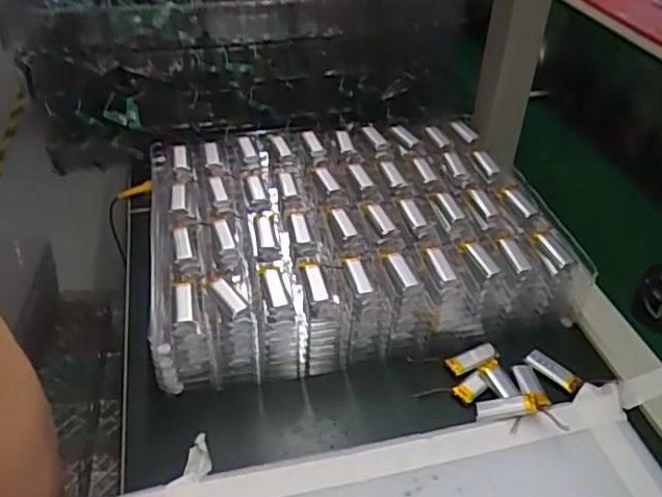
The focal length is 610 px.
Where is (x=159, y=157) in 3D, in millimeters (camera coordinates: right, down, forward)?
(-162, -86, 588)

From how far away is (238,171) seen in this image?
560mm

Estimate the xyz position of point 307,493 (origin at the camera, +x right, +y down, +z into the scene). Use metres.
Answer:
(-0.014, 0.146, 0.367)

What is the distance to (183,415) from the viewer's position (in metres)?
0.430

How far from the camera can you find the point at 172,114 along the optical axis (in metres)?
0.651

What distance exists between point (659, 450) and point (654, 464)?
0.021 m

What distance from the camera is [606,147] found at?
1.177 meters

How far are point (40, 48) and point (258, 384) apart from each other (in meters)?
0.394

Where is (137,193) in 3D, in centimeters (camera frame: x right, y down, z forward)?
(-19.7, -5.6, 63.5)

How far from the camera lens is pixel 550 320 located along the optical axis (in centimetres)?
47.8

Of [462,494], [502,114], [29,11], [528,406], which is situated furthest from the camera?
[29,11]

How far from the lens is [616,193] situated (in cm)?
87.4

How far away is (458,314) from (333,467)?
0.479ft

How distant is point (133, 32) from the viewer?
2.020 feet

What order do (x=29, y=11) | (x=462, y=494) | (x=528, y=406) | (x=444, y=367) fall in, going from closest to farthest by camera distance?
(x=462, y=494)
(x=528, y=406)
(x=444, y=367)
(x=29, y=11)

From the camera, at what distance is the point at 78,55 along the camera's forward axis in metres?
0.594

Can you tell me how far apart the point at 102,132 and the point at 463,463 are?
0.479 meters

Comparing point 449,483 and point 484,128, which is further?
point 484,128

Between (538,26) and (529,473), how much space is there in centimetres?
37.3

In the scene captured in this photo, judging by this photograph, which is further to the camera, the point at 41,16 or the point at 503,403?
the point at 41,16

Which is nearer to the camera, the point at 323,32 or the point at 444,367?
the point at 444,367

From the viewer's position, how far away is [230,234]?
18.56 inches

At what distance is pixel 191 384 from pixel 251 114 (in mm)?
338
